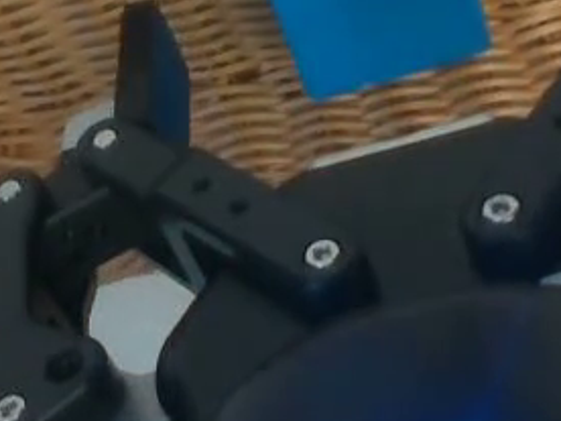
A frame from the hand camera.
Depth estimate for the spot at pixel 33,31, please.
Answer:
14.4 in
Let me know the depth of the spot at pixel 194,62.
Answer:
14.8 in
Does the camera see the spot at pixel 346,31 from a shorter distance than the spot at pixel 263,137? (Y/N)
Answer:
Y
